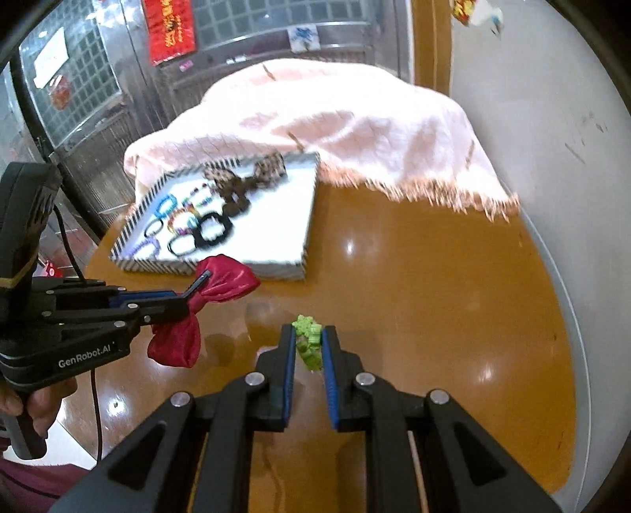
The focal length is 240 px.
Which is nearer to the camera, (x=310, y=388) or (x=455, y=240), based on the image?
(x=310, y=388)

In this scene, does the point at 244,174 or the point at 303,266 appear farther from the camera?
the point at 244,174

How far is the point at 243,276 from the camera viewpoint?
19.0 cm

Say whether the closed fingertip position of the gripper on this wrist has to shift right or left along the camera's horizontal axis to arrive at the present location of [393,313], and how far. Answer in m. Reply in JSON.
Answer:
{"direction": "right", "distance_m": 0.091}

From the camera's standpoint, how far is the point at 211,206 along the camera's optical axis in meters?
0.377

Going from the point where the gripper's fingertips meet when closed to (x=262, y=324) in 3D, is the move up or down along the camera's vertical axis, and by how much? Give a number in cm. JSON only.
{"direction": "down", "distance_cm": 2.2}

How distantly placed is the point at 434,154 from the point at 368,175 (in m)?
0.119

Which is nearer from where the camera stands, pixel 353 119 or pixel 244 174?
pixel 353 119

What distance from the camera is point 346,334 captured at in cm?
23.2

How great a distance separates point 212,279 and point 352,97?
36.4 centimetres

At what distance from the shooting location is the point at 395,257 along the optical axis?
0.278m

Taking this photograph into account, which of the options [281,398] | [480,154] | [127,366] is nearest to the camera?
[281,398]

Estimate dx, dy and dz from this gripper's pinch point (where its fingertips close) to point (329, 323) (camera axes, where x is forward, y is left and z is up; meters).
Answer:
(0.113, -0.024, -0.018)

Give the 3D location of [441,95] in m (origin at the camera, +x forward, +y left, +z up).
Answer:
(0.357, -0.295, 0.376)

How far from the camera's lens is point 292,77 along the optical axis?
0.454 m

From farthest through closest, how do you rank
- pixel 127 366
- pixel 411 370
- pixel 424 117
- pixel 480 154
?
pixel 480 154 > pixel 424 117 > pixel 127 366 > pixel 411 370

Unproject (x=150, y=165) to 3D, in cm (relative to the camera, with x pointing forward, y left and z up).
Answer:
(41.9, 34.2, 23.0)

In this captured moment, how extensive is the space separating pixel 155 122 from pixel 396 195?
2.754 ft

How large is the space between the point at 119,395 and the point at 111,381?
0.026m

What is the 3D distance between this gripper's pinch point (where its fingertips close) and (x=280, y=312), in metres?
0.131

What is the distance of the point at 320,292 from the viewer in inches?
10.41

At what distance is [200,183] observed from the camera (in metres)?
0.429

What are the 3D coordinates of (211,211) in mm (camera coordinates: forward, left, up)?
(344, 143, 90)

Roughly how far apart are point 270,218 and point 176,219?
0.181 m

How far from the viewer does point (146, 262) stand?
29.1 centimetres

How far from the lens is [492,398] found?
16.2cm

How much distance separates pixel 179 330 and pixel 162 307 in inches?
1.05
